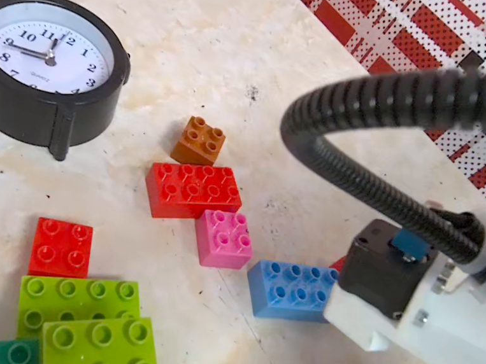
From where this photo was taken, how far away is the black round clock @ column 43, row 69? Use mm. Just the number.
296

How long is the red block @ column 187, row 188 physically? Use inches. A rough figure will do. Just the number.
3

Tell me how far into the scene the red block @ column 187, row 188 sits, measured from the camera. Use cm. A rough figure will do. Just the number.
29

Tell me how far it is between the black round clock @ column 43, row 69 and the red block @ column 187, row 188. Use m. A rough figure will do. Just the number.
0.13

